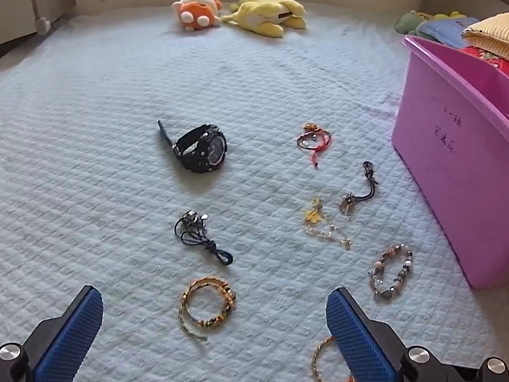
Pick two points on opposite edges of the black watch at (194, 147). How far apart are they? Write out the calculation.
Real size ≈ 7.7 cm
Edges: (170, 146), (226, 149)
Apparent size = √((226 − 170)² + (149 − 146)²) = 56 px
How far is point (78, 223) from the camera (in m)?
0.351
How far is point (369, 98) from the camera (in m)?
0.565
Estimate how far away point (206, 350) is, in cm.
25.5
